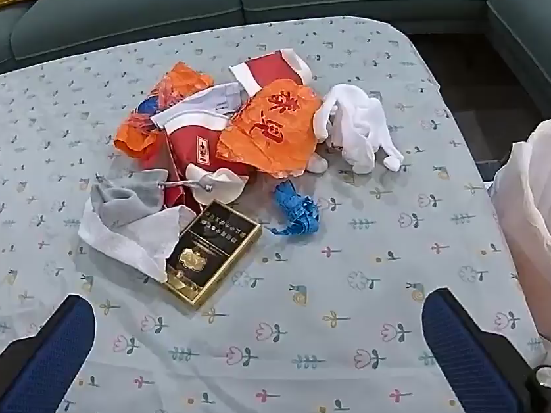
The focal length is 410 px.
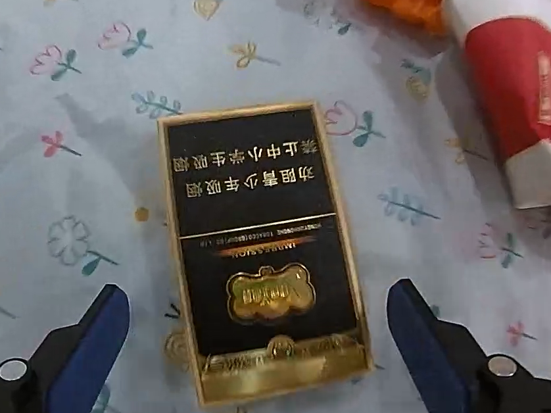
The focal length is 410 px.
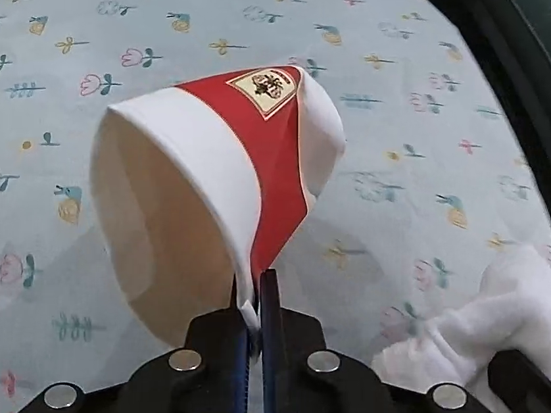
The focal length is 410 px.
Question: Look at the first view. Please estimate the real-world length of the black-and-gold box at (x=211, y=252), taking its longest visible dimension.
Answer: Judging from the image, the black-and-gold box at (x=211, y=252) is about 3.6 inches long.

